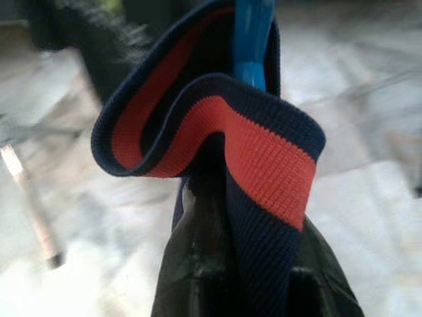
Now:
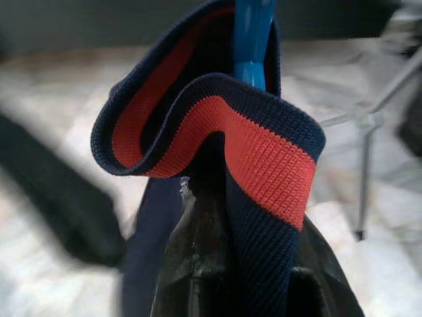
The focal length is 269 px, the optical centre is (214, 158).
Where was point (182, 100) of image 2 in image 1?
on the gripper
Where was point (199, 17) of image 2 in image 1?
on the gripper
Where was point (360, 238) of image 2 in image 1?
[419, 195]
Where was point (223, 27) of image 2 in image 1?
on the gripper
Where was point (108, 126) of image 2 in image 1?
on the gripper
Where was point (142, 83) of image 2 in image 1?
on the gripper
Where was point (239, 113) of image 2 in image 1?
on the gripper
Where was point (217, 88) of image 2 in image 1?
on the gripper
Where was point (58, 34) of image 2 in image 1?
out of view
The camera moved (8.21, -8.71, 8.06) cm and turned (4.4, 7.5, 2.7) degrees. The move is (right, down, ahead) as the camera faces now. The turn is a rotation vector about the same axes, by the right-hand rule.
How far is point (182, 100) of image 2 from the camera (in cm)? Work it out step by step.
In image 1: it moves with the camera, so can't triangulate
Estimated depth ≈ 7.1 cm
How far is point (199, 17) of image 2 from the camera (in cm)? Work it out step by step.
In image 1: it moves with the camera, so can't triangulate
Estimated depth ≈ 7.6 cm
